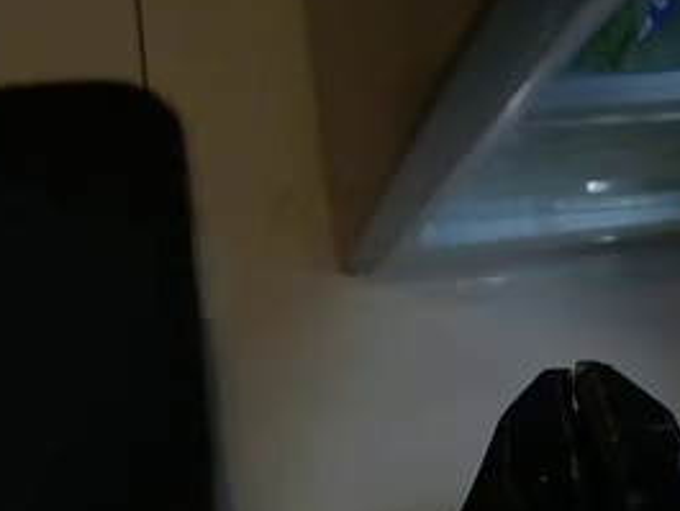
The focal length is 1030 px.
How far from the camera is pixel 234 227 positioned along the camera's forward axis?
2.076 ft

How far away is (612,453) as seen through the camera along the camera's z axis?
0.270ft

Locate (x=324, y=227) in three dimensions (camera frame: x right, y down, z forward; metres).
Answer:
(-0.008, -0.018, 0.636)

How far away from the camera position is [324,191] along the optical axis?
639 millimetres

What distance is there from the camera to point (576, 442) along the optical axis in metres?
0.087

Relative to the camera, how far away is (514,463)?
0.087 metres

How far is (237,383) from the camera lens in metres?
0.622

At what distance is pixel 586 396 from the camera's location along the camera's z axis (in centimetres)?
9.3

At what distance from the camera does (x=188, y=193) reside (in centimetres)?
63.1

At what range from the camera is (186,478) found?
59.9 centimetres

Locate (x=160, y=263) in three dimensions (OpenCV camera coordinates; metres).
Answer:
(-0.101, 0.004, 0.617)

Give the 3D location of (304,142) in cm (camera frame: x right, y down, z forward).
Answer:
(-2.0, -7.0, 64.3)

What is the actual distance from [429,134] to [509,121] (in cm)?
3.6
